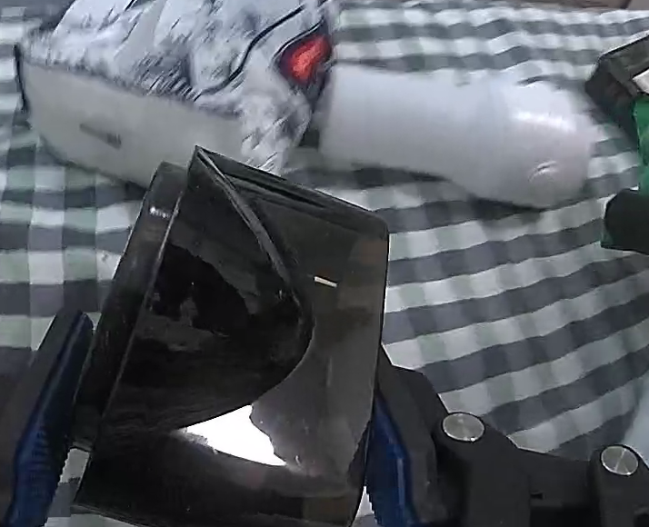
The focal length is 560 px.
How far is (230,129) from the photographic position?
0.145 meters

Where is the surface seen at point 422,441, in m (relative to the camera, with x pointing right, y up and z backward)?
(0.016, -0.029, -0.086)

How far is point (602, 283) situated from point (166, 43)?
175mm

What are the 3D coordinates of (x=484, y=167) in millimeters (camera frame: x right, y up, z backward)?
(56, 31, -187)

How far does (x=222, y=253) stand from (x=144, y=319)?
0.019 metres

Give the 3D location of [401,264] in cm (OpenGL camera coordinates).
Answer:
(2.5, -0.1, -18.2)

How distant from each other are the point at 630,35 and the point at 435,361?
0.257 m

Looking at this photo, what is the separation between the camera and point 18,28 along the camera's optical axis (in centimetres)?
18.8

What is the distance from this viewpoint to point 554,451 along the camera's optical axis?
16.0cm

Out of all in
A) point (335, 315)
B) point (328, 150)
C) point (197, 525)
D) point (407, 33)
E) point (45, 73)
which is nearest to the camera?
point (197, 525)

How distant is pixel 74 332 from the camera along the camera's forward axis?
3.83 inches

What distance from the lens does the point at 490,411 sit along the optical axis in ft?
0.532

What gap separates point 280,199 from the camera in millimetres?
110

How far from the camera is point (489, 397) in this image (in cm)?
16.5

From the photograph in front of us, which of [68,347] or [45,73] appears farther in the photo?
[45,73]

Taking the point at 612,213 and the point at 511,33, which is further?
the point at 511,33

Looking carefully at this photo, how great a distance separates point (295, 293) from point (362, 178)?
0.336 feet

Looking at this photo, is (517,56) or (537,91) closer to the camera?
(537,91)

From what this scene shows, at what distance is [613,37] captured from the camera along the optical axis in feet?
0.932

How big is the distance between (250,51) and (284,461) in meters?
0.118

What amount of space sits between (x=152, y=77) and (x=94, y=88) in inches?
0.70

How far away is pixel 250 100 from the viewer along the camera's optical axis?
0.511 feet

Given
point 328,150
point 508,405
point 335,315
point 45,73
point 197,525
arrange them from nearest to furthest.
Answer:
point 197,525 < point 335,315 < point 45,73 < point 508,405 < point 328,150
